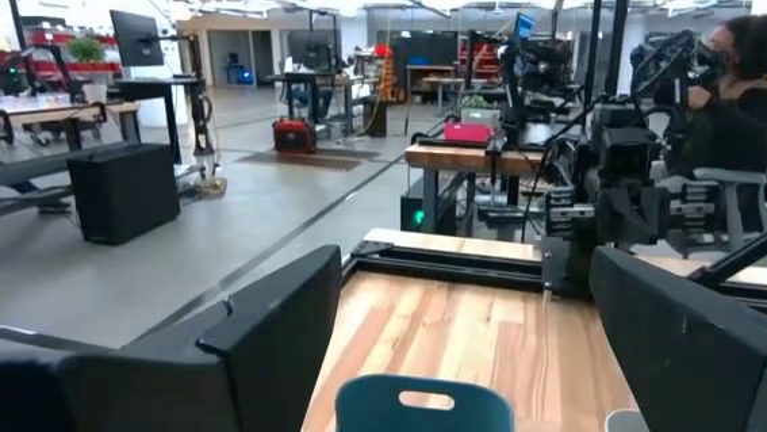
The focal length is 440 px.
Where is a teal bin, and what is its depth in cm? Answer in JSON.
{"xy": [371, 411], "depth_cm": 37.8}
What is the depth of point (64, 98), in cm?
313.1
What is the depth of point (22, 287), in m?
2.34
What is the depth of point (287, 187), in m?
4.16
